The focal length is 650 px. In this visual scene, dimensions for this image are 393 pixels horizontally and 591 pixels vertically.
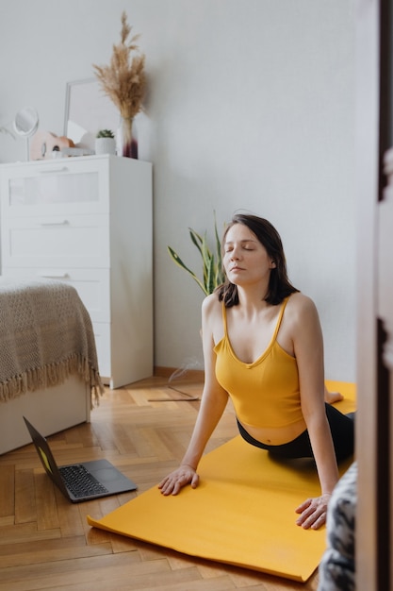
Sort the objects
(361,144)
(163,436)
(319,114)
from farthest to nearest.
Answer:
(319,114) → (163,436) → (361,144)

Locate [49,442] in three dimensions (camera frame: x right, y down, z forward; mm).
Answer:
(-589, 587, 2604)

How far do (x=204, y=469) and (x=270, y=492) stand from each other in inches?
11.4

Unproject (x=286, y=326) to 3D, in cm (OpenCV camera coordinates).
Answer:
(26, 9, 189)

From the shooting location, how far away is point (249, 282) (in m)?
1.95

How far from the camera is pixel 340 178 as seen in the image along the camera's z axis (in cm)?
331

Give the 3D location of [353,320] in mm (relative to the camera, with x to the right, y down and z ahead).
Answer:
(807, 128, 3330)

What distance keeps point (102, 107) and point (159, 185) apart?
635 millimetres

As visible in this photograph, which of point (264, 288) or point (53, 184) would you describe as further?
point (53, 184)

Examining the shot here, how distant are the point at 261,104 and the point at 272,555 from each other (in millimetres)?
2544

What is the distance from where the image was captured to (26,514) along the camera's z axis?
192 cm

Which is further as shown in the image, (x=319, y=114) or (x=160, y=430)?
(x=319, y=114)

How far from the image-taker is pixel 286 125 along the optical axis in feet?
11.3

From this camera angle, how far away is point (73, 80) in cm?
415

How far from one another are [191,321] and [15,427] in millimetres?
1545

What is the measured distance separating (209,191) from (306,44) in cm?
92

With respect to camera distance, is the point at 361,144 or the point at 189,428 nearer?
the point at 361,144

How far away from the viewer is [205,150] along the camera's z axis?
370 centimetres

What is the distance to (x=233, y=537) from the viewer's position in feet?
5.56

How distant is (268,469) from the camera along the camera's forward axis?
85.1 inches

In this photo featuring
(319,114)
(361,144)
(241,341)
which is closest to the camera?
(361,144)

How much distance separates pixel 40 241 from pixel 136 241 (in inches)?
22.2

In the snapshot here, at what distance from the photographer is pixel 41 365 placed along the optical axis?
2.55 meters
